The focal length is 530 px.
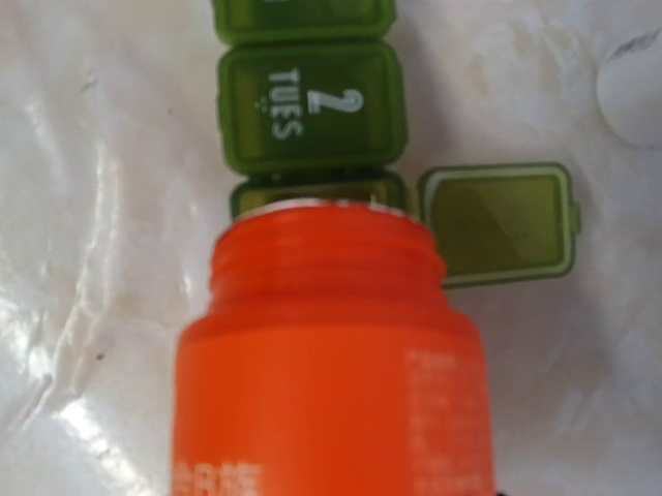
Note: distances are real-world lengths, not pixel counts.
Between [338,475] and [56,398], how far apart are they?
0.327 ft

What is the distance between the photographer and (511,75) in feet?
0.460

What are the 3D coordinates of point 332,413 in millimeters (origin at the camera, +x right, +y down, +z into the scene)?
(1, 23, 73)

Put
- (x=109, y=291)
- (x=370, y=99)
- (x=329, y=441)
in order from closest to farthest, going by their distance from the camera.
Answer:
1. (x=329, y=441)
2. (x=370, y=99)
3. (x=109, y=291)

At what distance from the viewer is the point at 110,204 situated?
0.133m

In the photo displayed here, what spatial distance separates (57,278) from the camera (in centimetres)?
13.3

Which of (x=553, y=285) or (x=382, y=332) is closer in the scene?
(x=382, y=332)

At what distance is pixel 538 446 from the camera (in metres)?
0.150

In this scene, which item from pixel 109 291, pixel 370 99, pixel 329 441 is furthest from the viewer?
pixel 109 291

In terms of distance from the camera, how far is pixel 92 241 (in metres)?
0.133

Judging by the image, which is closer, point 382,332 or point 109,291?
point 382,332

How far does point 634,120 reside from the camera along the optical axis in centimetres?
13.1

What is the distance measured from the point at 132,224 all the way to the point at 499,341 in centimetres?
10.6

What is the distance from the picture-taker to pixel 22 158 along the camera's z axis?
0.425 feet

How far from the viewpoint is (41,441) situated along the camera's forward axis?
135 mm

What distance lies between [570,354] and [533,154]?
6.1cm

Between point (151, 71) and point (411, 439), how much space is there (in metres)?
0.110

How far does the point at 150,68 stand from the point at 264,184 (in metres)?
0.049

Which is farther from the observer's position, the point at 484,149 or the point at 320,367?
the point at 484,149

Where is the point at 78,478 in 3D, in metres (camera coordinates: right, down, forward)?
(-0.072, 0.067, 0.137)

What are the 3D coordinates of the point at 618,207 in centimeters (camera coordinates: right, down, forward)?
(8.8, -1.2, 14.6)

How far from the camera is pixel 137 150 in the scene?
13.2cm

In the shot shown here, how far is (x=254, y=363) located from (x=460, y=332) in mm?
33
